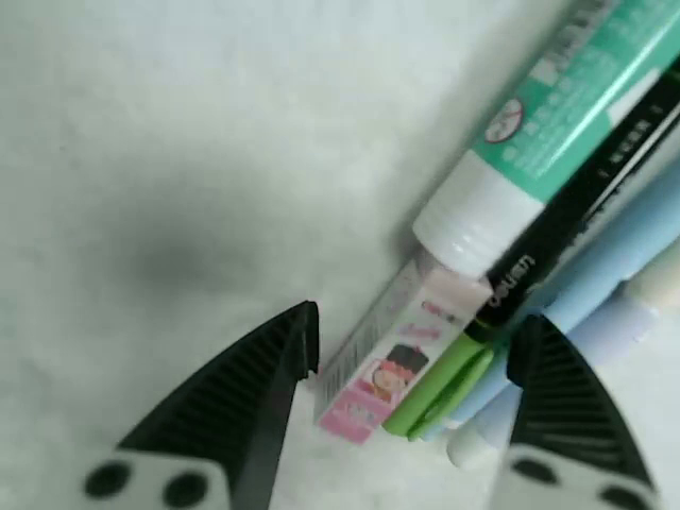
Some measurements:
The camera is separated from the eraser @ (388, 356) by six inches.
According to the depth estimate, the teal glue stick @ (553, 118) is four inches from the camera.
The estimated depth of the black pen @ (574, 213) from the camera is five inches.
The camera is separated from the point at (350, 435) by seven inches.
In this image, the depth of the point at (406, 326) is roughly six inches.
